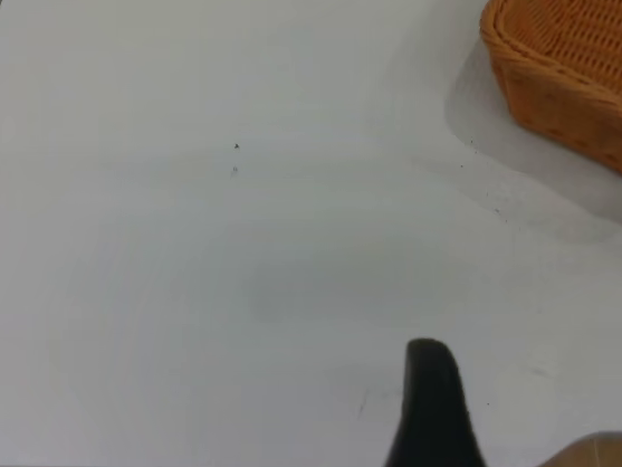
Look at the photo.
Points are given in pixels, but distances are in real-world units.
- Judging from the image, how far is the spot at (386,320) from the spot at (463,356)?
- ~5.1 cm
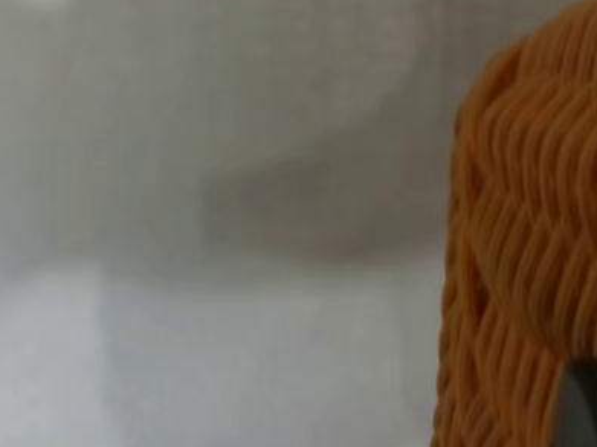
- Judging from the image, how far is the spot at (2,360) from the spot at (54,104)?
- ~5.5 cm
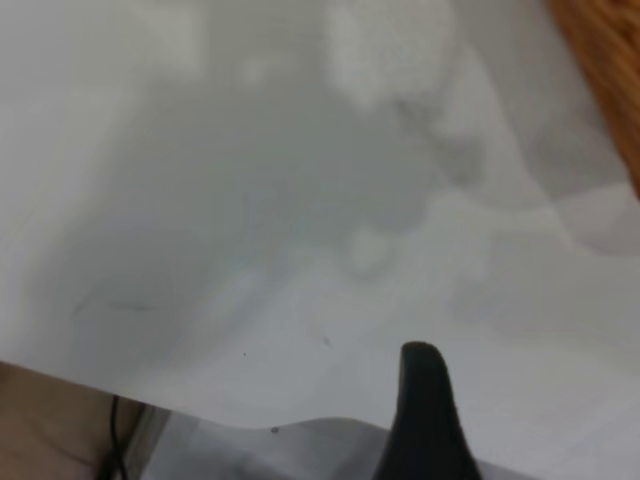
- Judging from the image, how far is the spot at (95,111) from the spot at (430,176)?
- ~13.3 cm
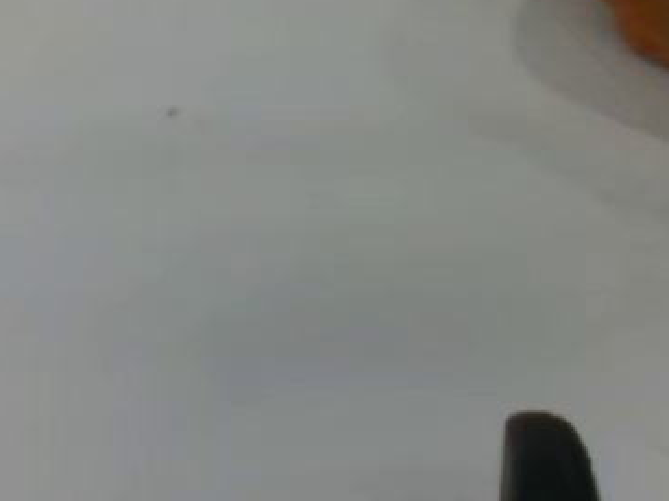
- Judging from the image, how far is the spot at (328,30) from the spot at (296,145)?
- ~6.4 cm
